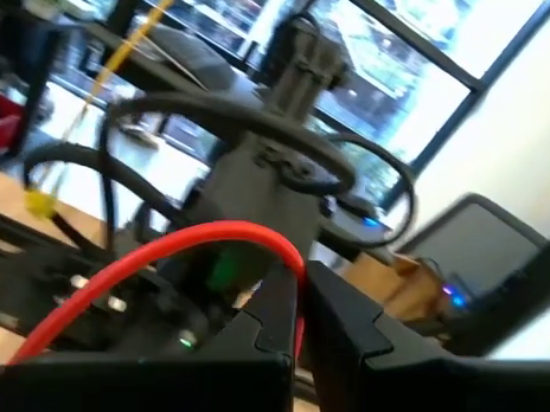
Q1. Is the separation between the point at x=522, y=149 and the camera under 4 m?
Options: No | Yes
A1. Yes

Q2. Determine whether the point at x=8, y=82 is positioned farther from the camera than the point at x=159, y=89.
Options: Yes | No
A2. Yes

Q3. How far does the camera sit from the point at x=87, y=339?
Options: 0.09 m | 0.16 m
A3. 0.16 m

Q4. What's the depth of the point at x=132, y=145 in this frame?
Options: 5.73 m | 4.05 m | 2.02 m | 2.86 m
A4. 2.86 m

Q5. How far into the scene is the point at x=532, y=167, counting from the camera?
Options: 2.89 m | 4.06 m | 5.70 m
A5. 2.89 m

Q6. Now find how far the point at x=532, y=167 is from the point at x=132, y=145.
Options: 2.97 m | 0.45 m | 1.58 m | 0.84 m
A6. 2.97 m

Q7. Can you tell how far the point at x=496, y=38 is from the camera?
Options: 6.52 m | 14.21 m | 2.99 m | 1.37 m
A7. 2.99 m

